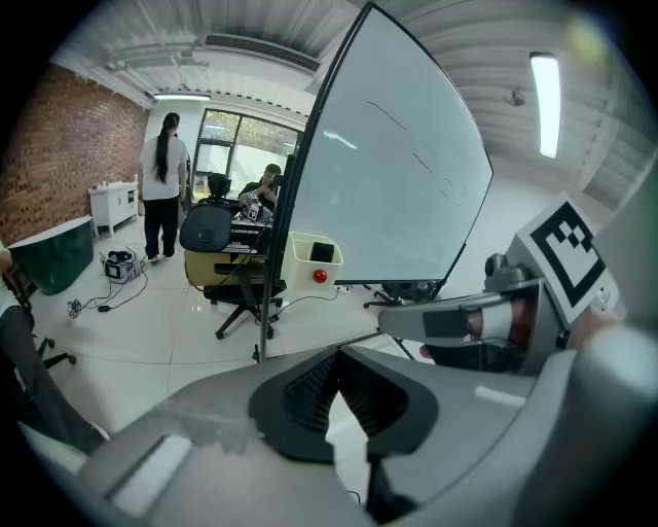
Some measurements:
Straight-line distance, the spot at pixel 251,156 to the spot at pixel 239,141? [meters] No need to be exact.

~0.46 m.

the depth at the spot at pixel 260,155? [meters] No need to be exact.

~3.07 m.

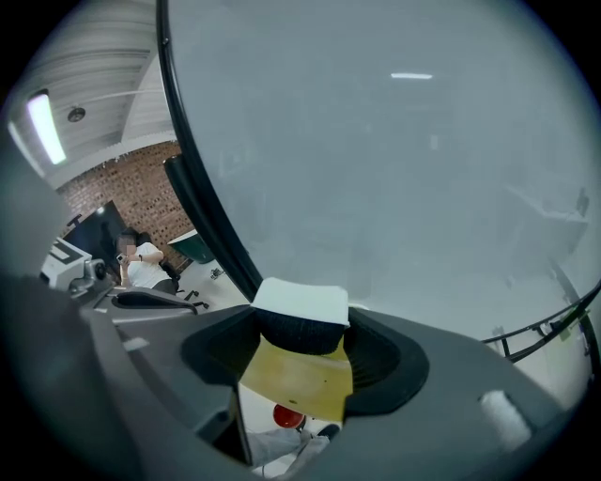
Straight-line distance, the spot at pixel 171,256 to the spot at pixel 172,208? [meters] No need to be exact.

~0.90 m.

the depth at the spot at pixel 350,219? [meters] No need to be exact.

~0.09 m.

